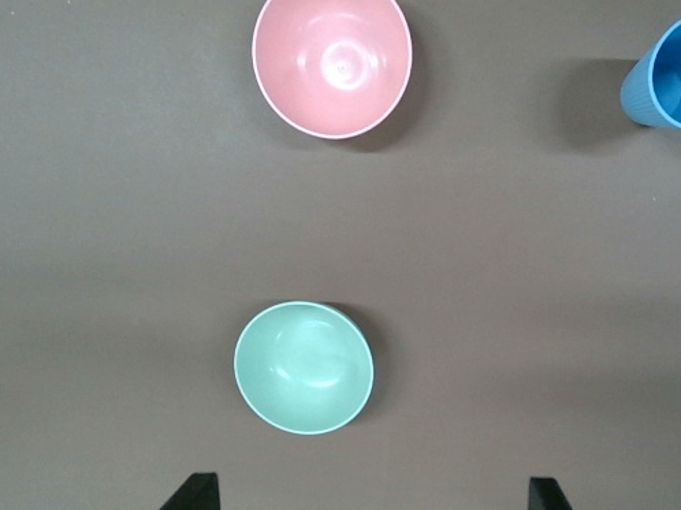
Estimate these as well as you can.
The pink bowl at column 332, row 54 and the green bowl at column 302, row 356 are 29.7 cm apart.
The true width of the green bowl at column 302, row 356 is 13.6 cm.
Along the camera's viewing axis, the green bowl at column 302, row 356 is 55.6 cm out.
The pink bowl at column 332, row 54 has a depth from the camera of 48.0 cm.
